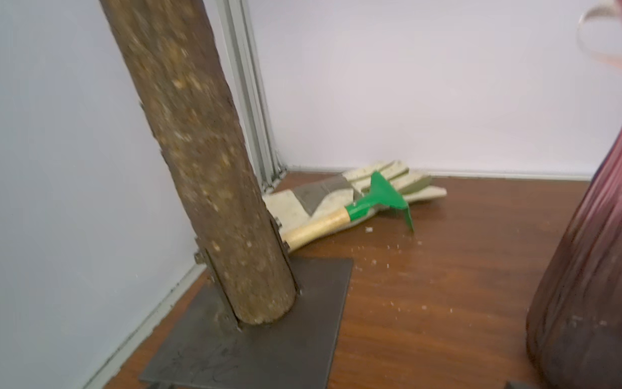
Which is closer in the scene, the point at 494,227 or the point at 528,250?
the point at 528,250

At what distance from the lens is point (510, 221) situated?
352 mm

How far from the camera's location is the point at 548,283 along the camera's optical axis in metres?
0.188

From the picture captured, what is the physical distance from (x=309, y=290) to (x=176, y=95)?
0.625 feet

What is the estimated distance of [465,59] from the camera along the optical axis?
16.96 inches

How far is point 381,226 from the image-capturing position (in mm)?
381

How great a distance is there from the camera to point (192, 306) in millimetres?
315

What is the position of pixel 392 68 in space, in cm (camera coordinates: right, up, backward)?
(11.6, 16.4, -47.0)

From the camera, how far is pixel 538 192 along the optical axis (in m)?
0.390

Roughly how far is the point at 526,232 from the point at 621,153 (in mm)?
215

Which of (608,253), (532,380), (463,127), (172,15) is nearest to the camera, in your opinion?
(608,253)

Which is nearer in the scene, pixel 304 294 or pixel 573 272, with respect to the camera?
pixel 573 272

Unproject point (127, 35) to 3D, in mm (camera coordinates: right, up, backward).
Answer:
(-97, 79, -189)

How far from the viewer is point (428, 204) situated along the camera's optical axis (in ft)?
1.322

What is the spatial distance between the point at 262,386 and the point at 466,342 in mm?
151

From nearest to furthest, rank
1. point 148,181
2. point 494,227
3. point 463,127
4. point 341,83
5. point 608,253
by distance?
point 608,253, point 494,227, point 148,181, point 463,127, point 341,83

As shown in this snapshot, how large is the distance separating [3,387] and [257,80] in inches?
17.34

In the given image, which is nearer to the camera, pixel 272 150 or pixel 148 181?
pixel 148 181

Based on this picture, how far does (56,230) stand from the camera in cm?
30.8

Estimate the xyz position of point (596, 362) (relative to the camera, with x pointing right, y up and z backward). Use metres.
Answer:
(0.149, -0.081, -0.164)

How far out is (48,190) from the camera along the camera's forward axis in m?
0.302

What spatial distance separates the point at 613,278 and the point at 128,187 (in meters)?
0.406

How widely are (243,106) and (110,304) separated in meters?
0.317
